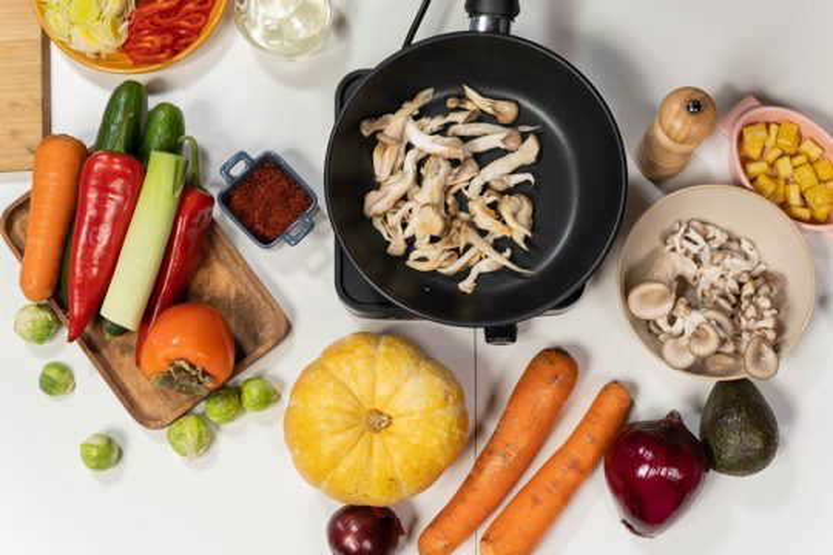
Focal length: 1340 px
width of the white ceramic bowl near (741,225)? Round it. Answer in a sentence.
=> Edge to edge, the white ceramic bowl near (741,225) spans 18 cm.
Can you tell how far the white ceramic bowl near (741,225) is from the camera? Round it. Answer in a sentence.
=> The distance between the lens and the white ceramic bowl near (741,225) is 125 cm.
